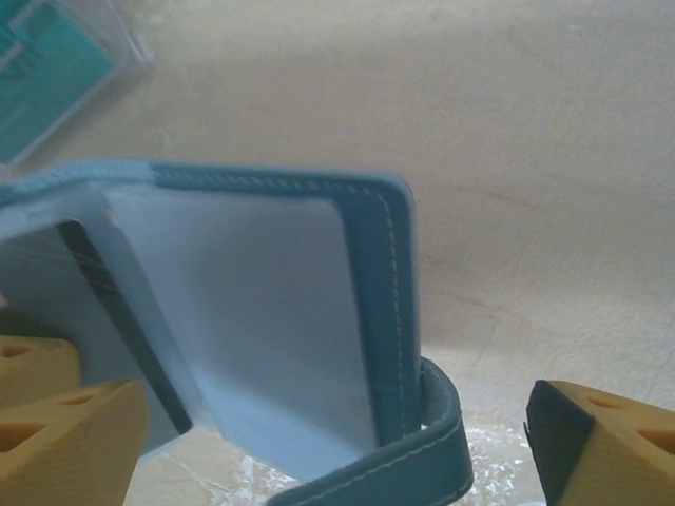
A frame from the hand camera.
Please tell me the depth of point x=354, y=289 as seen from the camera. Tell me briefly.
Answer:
The camera is 7.7 cm from point x=354, y=289.
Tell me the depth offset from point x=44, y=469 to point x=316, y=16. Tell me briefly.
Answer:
That's about 11.8 cm.
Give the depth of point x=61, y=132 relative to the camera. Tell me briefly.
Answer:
Its depth is about 22.1 cm.
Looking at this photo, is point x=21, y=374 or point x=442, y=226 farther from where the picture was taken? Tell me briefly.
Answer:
Point x=442, y=226 sits farther back.
